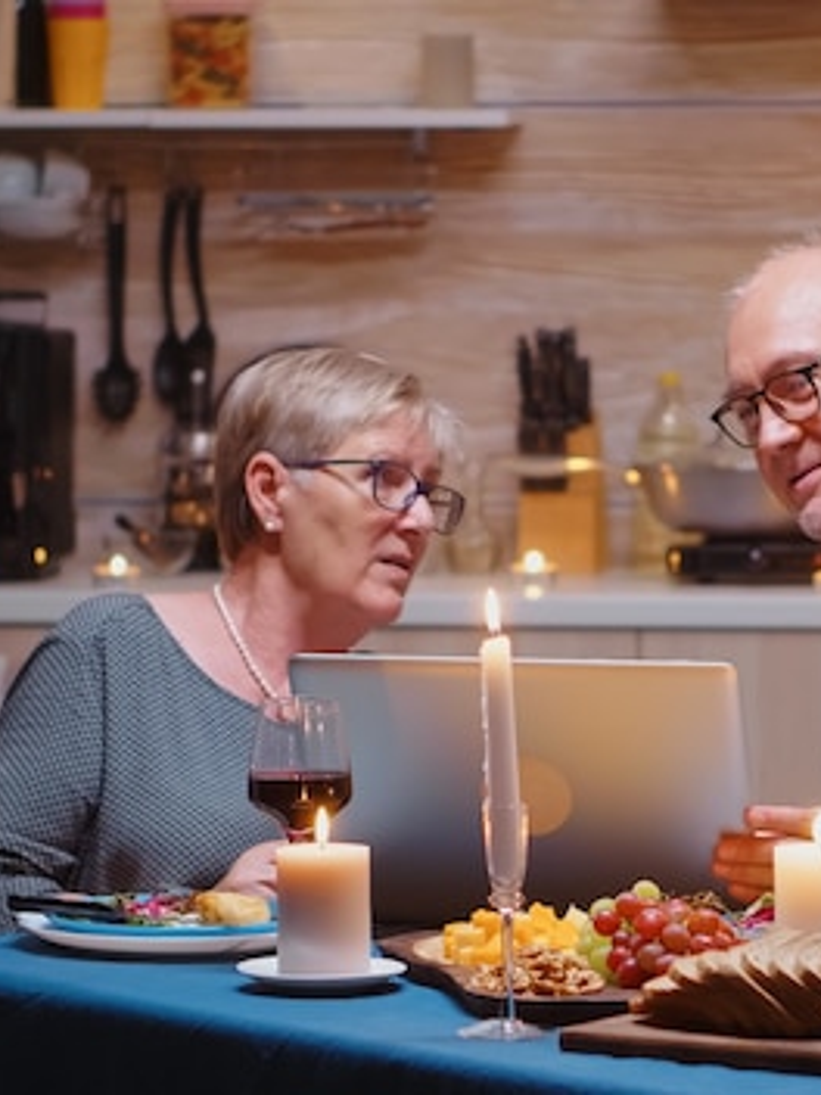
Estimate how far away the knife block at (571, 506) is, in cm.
493.4
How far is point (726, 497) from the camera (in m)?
4.68
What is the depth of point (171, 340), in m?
5.06
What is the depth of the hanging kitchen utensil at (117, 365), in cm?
506.6
